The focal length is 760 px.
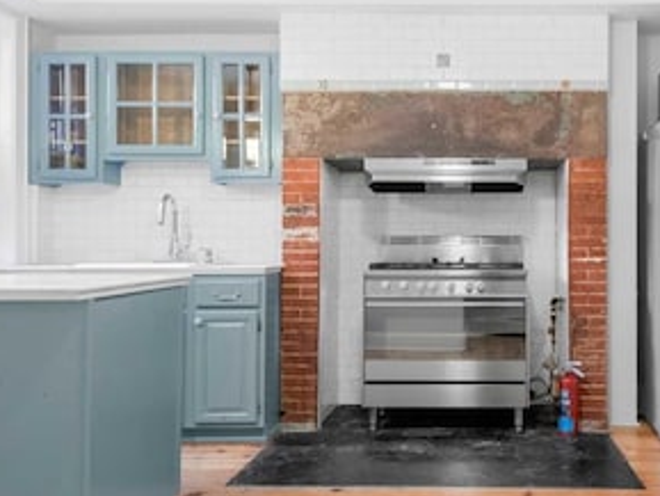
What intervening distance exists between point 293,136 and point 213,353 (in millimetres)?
1362

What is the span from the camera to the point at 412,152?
4.54 meters

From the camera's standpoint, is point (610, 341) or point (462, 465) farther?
point (610, 341)

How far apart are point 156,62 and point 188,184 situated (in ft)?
2.62

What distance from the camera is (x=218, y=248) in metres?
5.14

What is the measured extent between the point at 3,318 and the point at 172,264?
2.40 m

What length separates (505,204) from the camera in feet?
16.2

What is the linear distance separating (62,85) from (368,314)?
2.42m

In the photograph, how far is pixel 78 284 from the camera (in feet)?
8.16

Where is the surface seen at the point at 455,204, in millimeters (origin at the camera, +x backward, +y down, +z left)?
(-4969, -287, -843)

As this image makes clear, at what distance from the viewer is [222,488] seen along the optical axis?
3590mm

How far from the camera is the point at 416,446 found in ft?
13.6

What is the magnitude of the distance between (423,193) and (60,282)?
2859 millimetres

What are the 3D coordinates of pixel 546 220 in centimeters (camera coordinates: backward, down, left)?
(-490, -18, -145)

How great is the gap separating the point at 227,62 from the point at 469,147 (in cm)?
160

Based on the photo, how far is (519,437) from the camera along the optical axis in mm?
4272

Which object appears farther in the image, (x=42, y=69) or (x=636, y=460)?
(x=42, y=69)

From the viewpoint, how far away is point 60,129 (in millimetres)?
4995

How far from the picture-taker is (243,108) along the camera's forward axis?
15.8 feet

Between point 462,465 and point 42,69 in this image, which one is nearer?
point 462,465

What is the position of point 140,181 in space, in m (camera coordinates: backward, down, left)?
(-5.18, -0.44, 1.23)
